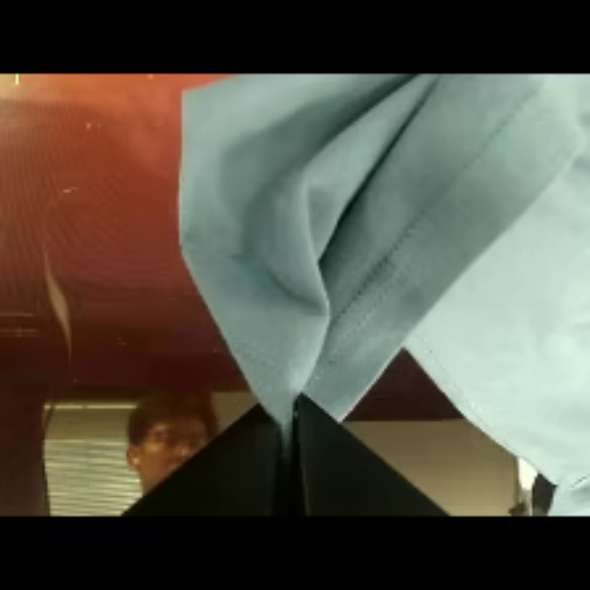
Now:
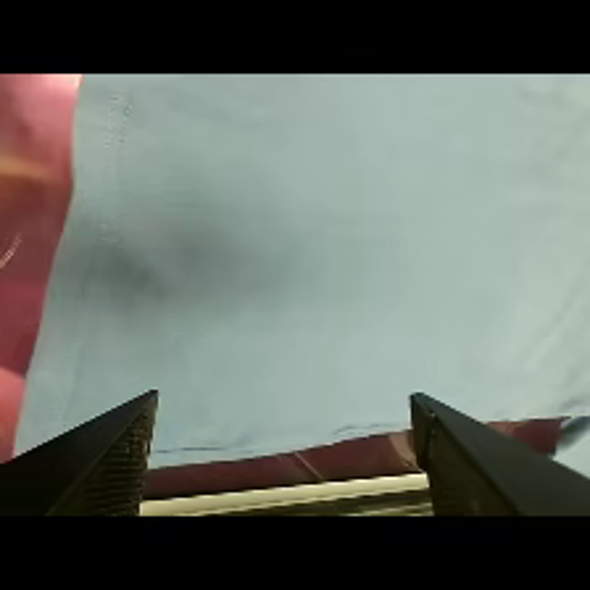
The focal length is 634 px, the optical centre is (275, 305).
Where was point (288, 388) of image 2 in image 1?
out of view
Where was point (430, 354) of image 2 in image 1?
out of view
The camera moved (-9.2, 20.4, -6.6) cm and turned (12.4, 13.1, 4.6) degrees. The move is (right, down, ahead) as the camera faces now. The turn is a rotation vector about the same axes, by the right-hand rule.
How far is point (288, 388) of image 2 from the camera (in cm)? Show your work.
Same point in image 1: out of view, so can't triangulate
Estimated depth ≈ 32.8 cm
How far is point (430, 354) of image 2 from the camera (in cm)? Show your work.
Same point in image 1: out of view, so can't triangulate
Estimated depth ≈ 37.0 cm
